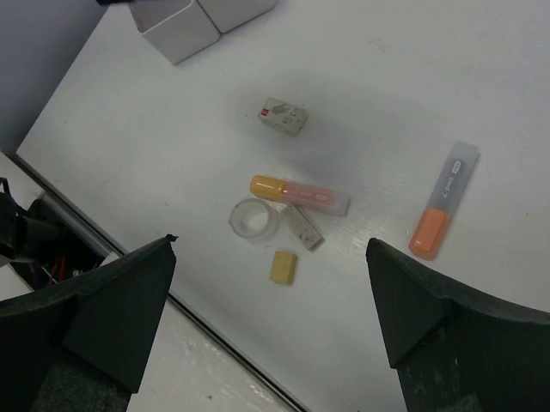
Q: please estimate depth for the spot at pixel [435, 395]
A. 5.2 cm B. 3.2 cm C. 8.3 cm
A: C
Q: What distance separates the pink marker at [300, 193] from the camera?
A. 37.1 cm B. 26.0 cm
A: A
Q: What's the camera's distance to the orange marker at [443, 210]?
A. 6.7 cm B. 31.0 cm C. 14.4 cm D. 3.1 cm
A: B
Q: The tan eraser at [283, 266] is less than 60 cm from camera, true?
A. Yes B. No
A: A
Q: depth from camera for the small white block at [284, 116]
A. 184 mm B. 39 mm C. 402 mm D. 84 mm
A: C
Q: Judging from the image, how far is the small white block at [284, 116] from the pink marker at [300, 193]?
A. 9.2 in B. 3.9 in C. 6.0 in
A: B
